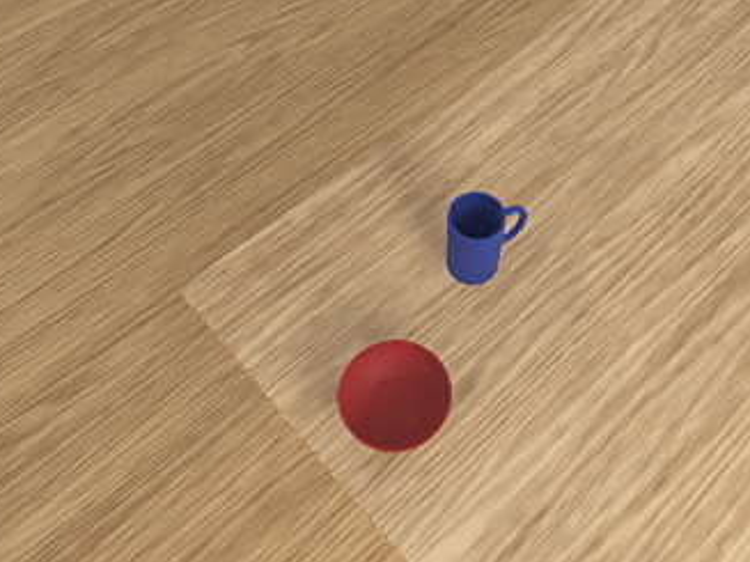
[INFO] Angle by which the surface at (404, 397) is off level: 0°
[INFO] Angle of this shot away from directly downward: 26°
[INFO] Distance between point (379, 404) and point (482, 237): 24.0 centimeters
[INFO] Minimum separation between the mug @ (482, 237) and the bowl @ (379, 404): 10.8 centimeters
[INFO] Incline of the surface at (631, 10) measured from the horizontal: 0°
